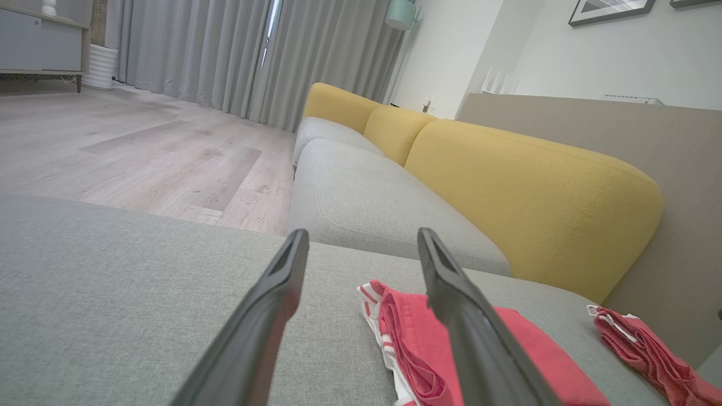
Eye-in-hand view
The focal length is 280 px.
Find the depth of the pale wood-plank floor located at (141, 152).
Close to 1.41 m.
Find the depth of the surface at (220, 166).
Close to 1.60 m.
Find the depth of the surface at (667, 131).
Close to 0.75 m.
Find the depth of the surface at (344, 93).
Close to 2.67 m.
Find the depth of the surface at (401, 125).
Close to 1.85 m.
